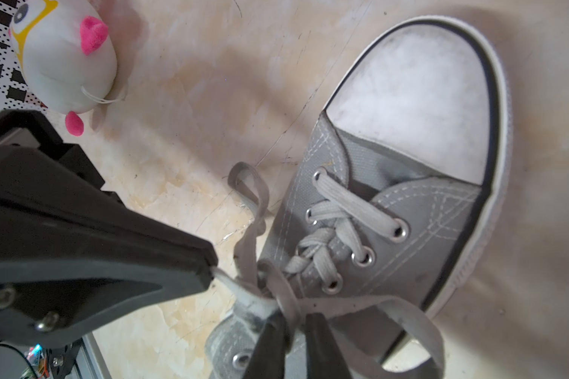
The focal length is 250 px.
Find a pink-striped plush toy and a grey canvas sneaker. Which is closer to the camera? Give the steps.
Pink-striped plush toy: pixel (60, 31), depth ~ 25.9 cm
Grey canvas sneaker: pixel (378, 237), depth ~ 10.2 cm
Compare the depths: 10.2 < 25.9
Closer to the camera: grey canvas sneaker
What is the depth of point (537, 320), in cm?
10.5
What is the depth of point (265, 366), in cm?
7.1
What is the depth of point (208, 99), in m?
0.226
